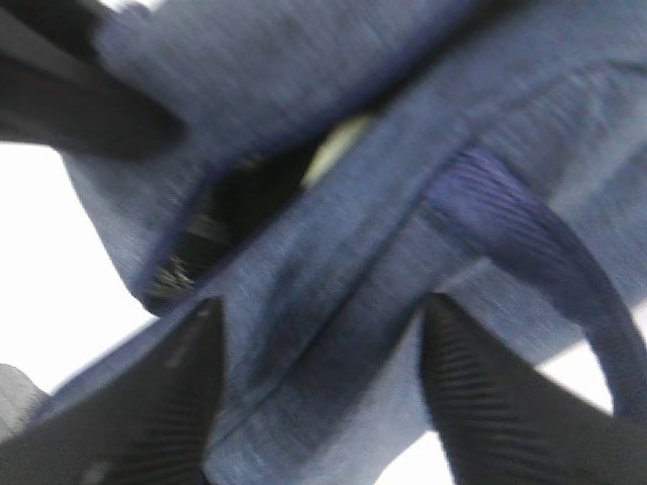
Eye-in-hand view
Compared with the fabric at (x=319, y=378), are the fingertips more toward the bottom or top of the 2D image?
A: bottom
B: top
B

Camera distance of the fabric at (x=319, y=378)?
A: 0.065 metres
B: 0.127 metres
B

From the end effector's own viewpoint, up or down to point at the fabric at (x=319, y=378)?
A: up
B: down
B

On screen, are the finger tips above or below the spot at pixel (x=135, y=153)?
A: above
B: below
B

